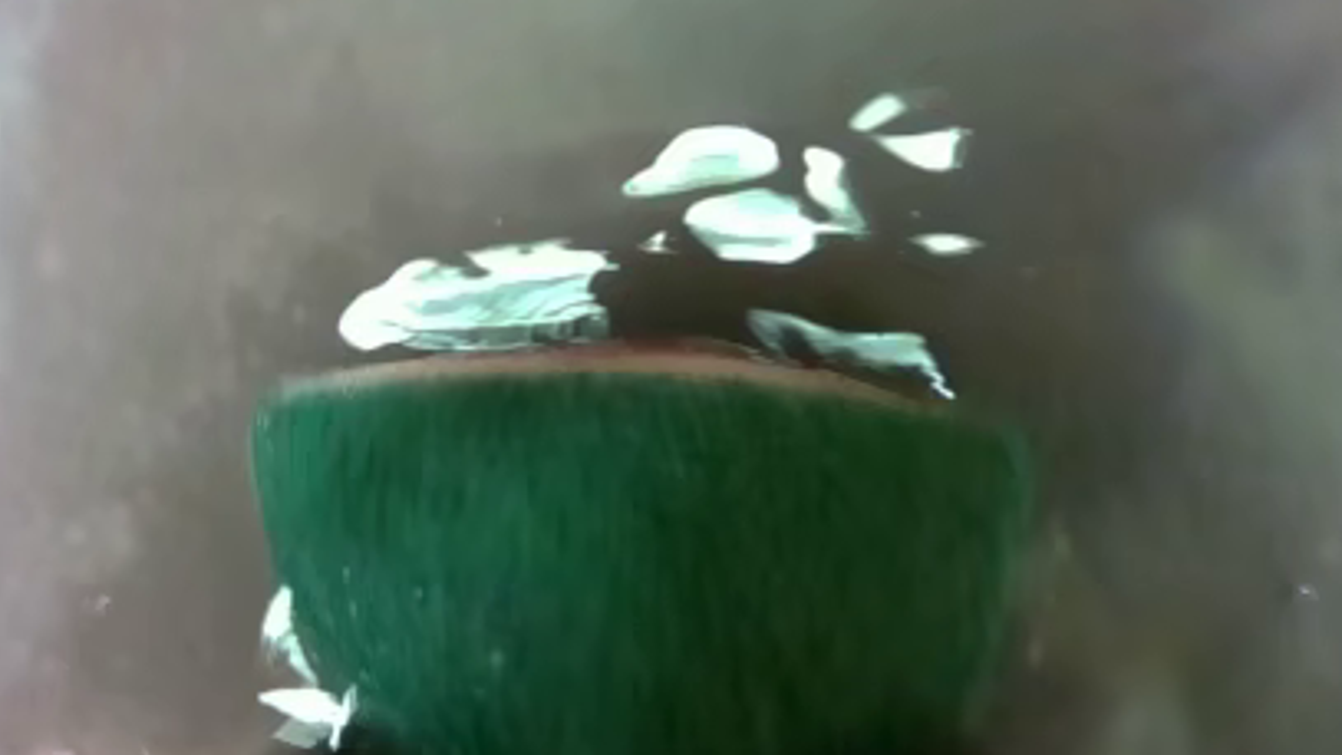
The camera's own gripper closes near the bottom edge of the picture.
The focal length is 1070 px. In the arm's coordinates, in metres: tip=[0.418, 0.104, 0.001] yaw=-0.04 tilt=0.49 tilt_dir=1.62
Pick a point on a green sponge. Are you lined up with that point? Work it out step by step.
Green sponge: at (644, 578)
Spot straight below the gripper: (621, 721)
Gap right in the image ≈ 0.003 m
Gap up in the image ≈ 0.016 m
Image right, in the arm's axes = (cos(yaw), sin(yaw)) = (cos(-0.04), sin(-0.04)) = (0.999, -0.040)
Image up, in the arm's axes = (-sin(yaw), cos(yaw)) = (0.040, 0.999)
Move = gap right · image right + gap up · image up = 0.003 · (0.999, -0.040) + 0.016 · (0.040, 0.999) = (0.004, 0.016) m
Target = tip + move = (0.418, 0.104) + (0.004, 0.016) = (0.422, 0.120) m
Distance to move = √(0.004² + 0.016²) = 0.016 m
Lined up (within 0.02 m)? 0.016 < 0.02, so yes
